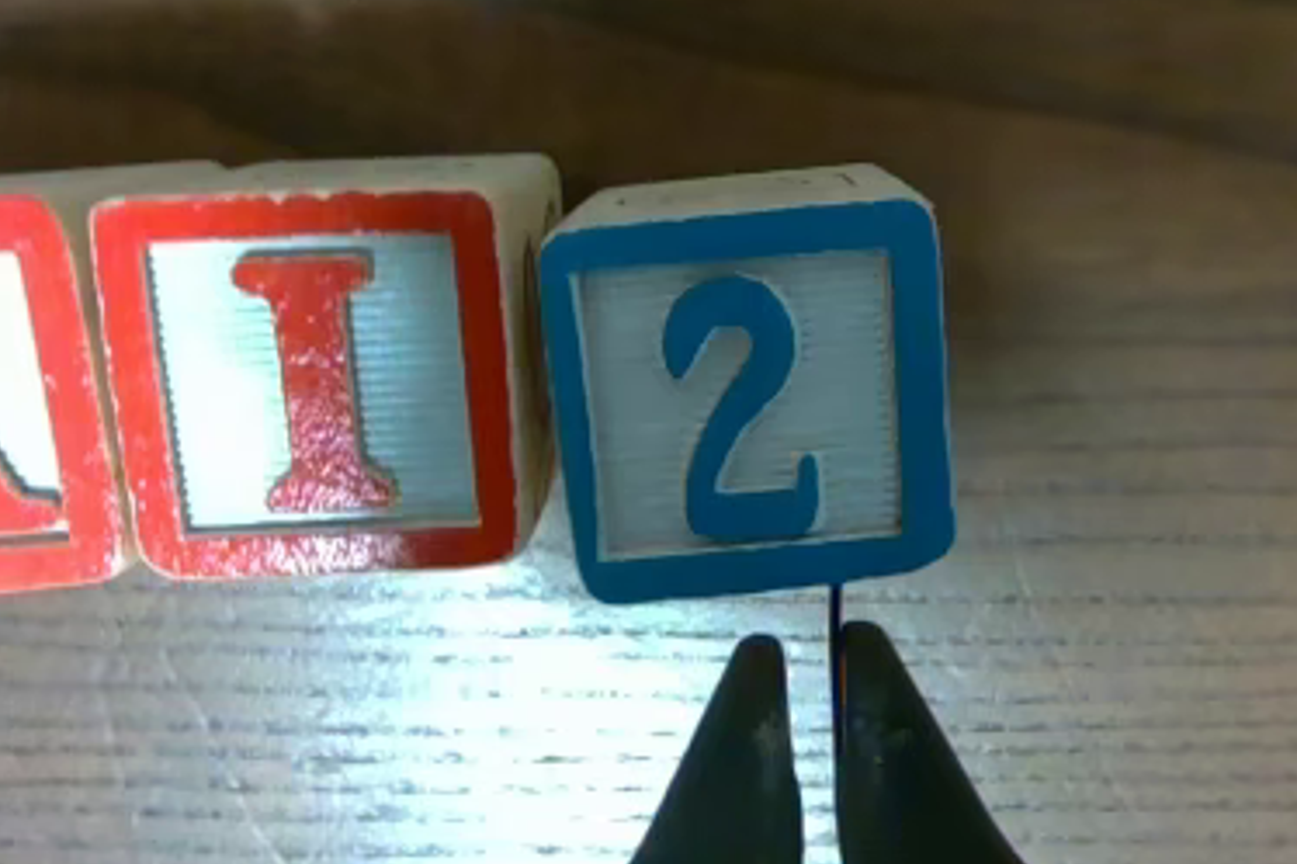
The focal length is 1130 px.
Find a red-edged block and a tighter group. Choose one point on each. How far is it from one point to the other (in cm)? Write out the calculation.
Red-edged block: at (317, 289), depth ≈ 8.2 cm
Tighter group: at (46, 376), depth ≈ 8.2 cm
Difference in the image plane ≈ 2.1 cm
Depth difference = 8.2 − 8.2 = 0.0 cm
Distance = √(difference in the image plane² + depth difference²) = √(2.1² + 0.0²) = 2.1 cm
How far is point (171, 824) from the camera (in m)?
0.12
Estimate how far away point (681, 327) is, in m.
0.08
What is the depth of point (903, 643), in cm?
12.2
